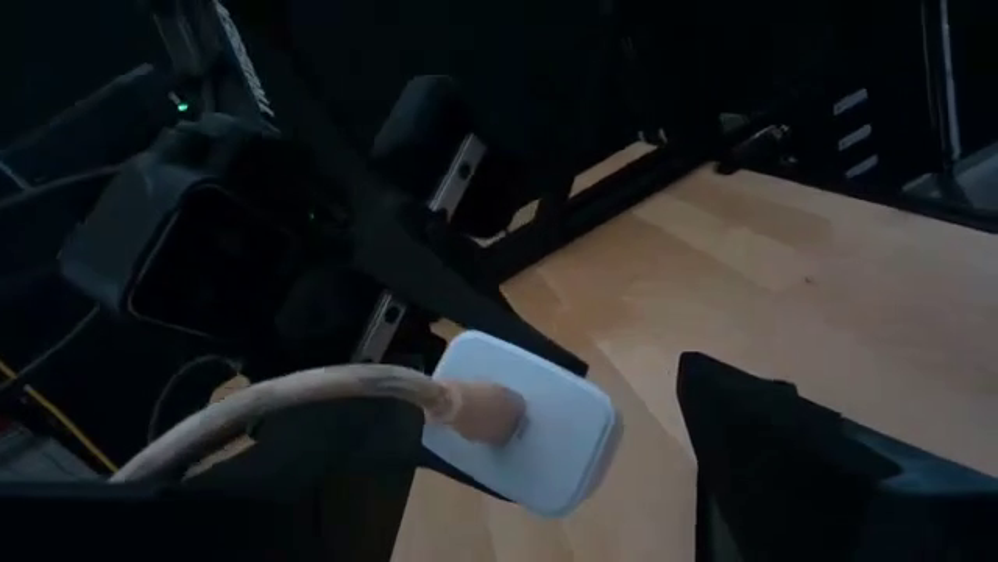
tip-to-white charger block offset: left by 1 millimeter, down by 15 millimeters, back by 12 millimeters
